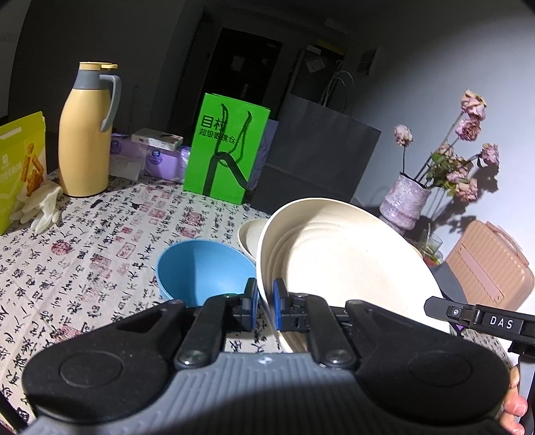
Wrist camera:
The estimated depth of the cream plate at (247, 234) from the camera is 58.5 centimetres.
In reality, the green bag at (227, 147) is 17.3 centimetres wide.
